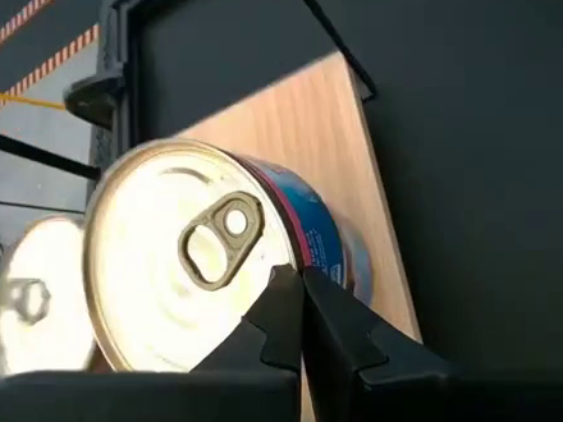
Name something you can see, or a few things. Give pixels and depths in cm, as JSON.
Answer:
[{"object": "held tin", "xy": [197, 271], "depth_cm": 12.9}]

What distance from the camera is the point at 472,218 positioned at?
21.6 cm

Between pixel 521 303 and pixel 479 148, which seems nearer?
pixel 521 303

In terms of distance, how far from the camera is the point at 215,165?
0.125 m

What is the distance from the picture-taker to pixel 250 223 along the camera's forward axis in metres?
0.119

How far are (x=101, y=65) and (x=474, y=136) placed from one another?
32.6 centimetres

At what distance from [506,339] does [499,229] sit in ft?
0.173

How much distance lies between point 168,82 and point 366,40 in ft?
0.581

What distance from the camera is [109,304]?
0.468ft

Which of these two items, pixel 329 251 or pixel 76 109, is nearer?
pixel 329 251

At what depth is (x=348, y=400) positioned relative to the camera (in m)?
0.066

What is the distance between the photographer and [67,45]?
80.87 inches

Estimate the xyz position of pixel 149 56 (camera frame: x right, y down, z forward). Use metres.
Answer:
(-0.122, -0.141, 0.377)

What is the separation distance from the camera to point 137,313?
0.139 meters

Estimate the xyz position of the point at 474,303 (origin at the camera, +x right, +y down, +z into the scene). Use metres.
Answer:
(0.095, 0.046, 0.208)

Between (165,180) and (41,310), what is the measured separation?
9.5 cm

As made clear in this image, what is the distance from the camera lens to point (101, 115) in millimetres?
378

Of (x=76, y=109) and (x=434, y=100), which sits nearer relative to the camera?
(x=434, y=100)
